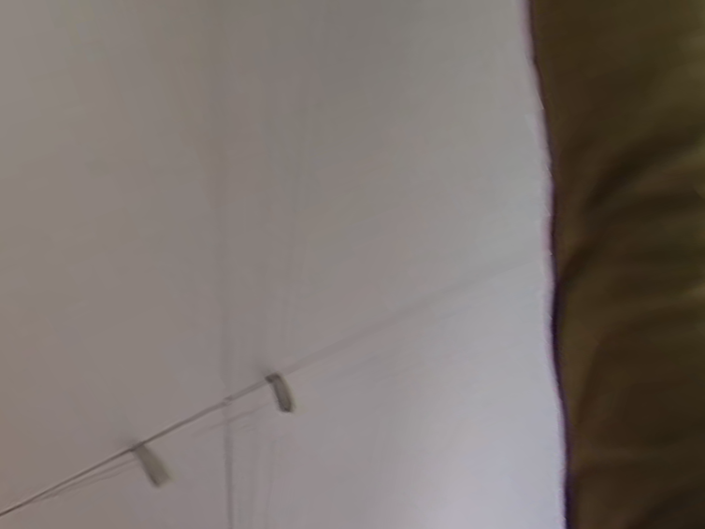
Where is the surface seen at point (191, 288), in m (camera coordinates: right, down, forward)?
(-0.106, 0.016, 0.437)

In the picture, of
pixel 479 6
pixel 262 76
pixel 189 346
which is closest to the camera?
pixel 479 6

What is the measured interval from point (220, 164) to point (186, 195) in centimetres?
2.9

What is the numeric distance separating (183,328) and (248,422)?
0.104 m

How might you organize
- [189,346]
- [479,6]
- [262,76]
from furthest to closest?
[189,346] > [262,76] > [479,6]

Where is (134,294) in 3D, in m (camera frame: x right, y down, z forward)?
(-0.138, 0.019, 0.423)

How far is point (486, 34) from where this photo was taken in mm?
361

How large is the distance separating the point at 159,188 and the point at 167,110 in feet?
0.155

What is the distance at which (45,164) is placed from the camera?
1.264 feet

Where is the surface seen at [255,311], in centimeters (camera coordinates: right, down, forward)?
(-6.8, 3.3, 46.7)

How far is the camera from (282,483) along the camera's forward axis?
57.5 cm

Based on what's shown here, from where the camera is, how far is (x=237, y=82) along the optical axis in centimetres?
39.5

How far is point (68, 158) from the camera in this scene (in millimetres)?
391

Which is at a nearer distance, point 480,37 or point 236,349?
point 480,37

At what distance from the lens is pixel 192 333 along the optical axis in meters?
0.445

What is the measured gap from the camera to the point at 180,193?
0.414 meters

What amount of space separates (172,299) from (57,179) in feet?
0.331

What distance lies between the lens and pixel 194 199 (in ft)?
1.364

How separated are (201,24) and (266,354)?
0.234m

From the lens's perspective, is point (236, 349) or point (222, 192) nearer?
point (222, 192)

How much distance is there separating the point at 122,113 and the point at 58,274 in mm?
105

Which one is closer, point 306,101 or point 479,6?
point 479,6

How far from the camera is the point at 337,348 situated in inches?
21.00
